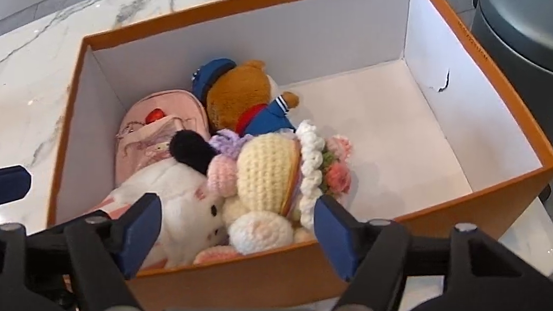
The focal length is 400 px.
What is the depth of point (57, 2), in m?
1.483
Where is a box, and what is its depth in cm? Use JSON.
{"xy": [381, 64], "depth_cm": 38.1}
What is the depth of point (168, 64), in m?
0.345
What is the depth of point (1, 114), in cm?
45.6
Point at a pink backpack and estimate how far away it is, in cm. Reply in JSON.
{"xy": [142, 145], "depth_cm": 31.6}
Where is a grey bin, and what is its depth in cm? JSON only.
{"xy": [545, 26], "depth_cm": 38.7}
